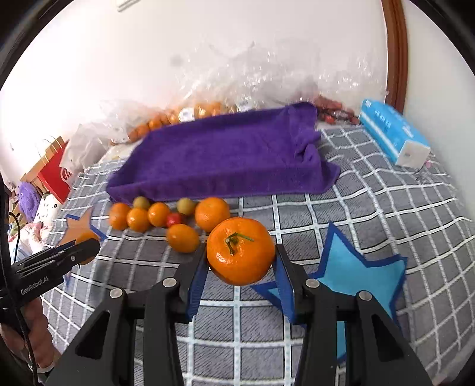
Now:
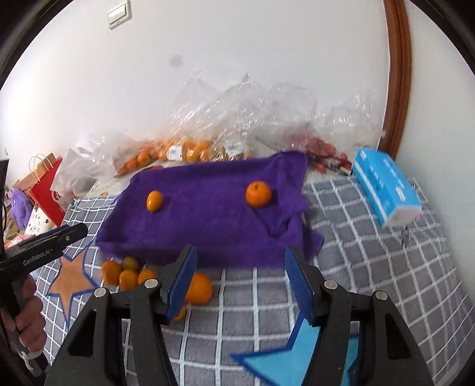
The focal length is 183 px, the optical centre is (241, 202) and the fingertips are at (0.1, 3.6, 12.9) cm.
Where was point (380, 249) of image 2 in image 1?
[397, 180]
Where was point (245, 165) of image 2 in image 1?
[257, 115]
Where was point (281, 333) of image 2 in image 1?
[309, 258]
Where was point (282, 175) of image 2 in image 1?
[294, 118]
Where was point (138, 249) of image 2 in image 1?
[151, 185]
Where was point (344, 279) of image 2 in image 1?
[367, 201]
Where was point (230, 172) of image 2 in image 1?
[243, 122]
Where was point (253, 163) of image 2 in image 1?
[264, 112]
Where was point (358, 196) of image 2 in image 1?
[368, 139]
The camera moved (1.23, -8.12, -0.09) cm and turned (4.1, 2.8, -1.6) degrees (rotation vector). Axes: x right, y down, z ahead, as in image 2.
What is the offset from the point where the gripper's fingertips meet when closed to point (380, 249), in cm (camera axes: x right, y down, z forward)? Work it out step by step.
In image 1: (397, 180)
Lens distortion: too large to triangulate
Depth: about 20.9 cm
Right of the camera: about 20.8 cm
Down from the camera: about 7.1 cm
From the fingertips = (right, down, depth) - fingertips = (20.8, 7.1, 20.9) - (0.1, 3.6, 12.9) = (20.7, 3.5, 8.0) cm
Between the fingers? no
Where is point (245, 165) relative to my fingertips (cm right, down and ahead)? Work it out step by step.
In image 1: (257, 115)
Lens distortion: too large to triangulate
Depth: about 36.8 cm
Right of the camera = (x - centre x) * depth / focal length = (245 - 241) * 36.8 / 183 = 0.8 cm
Down from the camera = (y - centre y) * depth / focal length = (165 - 202) * 36.8 / 183 = -7.4 cm
From the fingertips = (right, down, depth) - fingertips = (0.8, -7.4, 36.8) - (0.1, 3.6, 12.9) = (0.7, -11.0, 23.9) cm
Between the fingers? no
